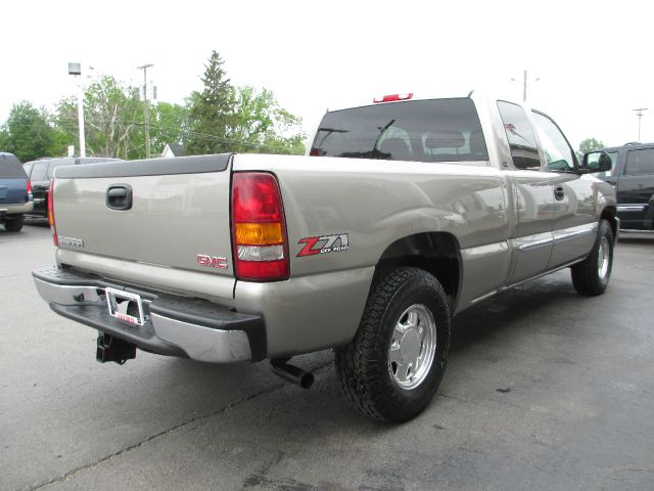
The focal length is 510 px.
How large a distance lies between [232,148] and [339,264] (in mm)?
59628

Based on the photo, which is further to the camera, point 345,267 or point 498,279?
point 498,279

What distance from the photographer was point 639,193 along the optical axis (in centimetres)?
956

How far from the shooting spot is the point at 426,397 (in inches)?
111

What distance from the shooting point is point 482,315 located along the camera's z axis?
15.9 ft

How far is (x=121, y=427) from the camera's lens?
2750 millimetres

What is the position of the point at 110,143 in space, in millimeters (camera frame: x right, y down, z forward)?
(-23556, -11082, 56094)

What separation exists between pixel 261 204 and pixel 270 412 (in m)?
1.41

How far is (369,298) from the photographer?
8.22 feet

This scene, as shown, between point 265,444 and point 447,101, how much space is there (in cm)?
258

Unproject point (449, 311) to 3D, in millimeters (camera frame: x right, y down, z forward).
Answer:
(695, 375, 2928)

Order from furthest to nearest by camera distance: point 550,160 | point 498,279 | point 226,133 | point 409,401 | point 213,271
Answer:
point 226,133 > point 550,160 > point 498,279 > point 409,401 > point 213,271

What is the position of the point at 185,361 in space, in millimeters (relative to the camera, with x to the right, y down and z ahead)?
(-1017, 833, 3697)

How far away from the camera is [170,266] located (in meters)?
2.37

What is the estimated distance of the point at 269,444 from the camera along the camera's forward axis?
101 inches

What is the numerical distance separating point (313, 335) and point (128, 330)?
915 mm

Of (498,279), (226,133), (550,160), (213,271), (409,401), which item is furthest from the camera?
(226,133)

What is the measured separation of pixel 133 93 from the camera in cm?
5466

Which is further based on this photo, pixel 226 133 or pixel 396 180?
pixel 226 133

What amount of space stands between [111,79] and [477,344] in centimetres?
5899

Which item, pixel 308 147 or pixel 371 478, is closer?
pixel 371 478

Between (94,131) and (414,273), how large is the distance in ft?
201

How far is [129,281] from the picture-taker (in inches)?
103
